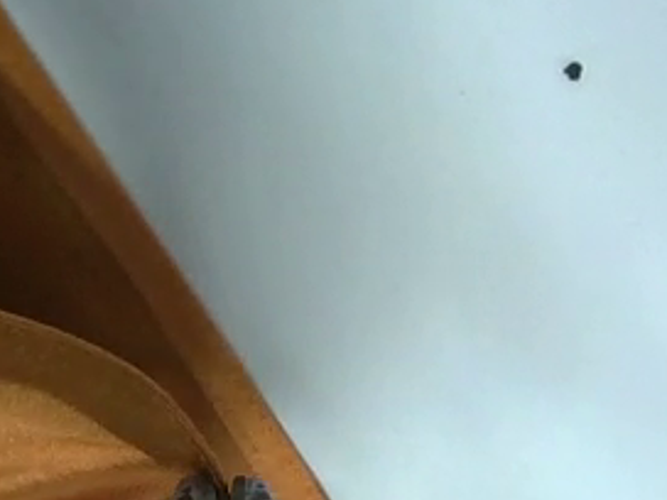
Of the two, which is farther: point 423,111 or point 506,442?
point 506,442

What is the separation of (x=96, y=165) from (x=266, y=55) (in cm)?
3.0

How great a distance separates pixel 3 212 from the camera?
14.5cm

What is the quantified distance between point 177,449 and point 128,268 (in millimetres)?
33

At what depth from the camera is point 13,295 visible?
0.151 meters

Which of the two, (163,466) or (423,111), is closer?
(423,111)

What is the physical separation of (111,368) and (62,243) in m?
0.021

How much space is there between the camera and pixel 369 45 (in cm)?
13.5

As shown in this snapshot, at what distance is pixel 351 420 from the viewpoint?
6.58 inches

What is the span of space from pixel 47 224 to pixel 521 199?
0.072 meters

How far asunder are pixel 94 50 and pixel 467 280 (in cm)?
6.6

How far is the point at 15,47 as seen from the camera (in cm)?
13.5

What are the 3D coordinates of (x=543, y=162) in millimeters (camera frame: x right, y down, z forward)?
(29, -12, 143)

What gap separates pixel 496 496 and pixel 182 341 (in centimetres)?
6.5

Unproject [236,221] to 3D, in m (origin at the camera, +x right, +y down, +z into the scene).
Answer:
(-0.015, -0.004, 0.149)

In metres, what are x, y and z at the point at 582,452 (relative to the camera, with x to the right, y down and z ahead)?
(0.043, 0.036, 0.169)

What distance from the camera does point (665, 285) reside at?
152 millimetres

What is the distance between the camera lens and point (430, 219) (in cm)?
14.8

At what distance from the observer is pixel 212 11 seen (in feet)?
0.439

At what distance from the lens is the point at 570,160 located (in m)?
0.142

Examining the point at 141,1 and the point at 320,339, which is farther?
the point at 320,339
